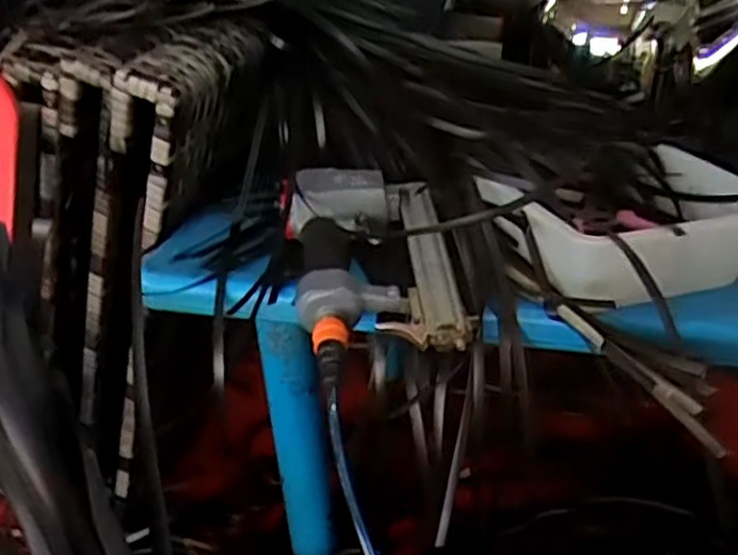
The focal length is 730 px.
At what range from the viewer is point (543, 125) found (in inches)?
30.01

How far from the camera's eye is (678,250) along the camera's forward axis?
58.0 cm

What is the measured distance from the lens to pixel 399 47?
82.2 centimetres

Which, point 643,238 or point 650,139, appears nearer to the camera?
point 643,238

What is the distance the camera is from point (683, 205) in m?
0.694

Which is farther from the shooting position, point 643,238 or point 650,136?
point 650,136

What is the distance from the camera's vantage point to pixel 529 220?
2.042 feet

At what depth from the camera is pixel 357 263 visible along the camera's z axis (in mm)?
695

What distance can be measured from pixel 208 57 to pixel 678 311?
1.660 feet

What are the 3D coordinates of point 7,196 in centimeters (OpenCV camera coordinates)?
(-39.9, -8.9, 80.9)

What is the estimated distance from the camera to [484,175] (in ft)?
2.182

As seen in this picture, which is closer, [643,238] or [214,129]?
[643,238]

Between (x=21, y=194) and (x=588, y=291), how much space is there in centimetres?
60.7

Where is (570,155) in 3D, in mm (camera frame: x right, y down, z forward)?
(220, -134, 802)

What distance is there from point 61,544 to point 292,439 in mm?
639

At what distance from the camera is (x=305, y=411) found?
82.4 cm

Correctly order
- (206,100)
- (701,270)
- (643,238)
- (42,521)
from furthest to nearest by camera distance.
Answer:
(206,100), (701,270), (643,238), (42,521)

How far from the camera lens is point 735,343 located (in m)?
0.577

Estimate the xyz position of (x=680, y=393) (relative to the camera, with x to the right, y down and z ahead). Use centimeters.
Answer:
(22.3, 8.3, 52.3)

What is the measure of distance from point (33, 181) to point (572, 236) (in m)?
0.575

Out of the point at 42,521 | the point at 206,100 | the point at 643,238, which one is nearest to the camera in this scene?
the point at 42,521

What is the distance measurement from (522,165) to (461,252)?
0.334ft

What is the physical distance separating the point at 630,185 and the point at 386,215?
0.248 m
